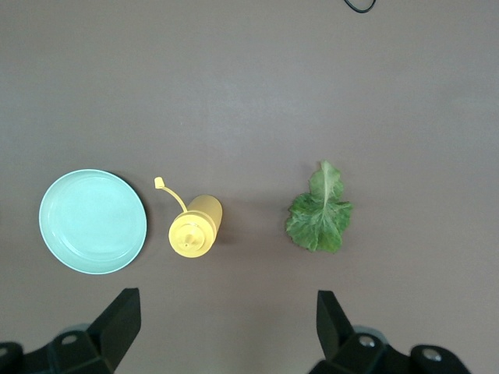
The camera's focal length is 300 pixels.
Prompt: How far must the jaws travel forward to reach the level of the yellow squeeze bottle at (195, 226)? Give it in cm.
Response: Roughly 23.2 cm.

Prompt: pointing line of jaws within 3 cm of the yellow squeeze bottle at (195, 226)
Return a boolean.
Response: False

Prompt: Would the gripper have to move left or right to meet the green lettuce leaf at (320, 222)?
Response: Right!

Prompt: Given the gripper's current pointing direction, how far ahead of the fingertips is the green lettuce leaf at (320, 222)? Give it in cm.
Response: Estimated 38.7 cm.

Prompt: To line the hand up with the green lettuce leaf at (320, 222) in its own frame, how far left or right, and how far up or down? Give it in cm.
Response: Move the gripper 14.1 cm to the right and 4.8 cm down.

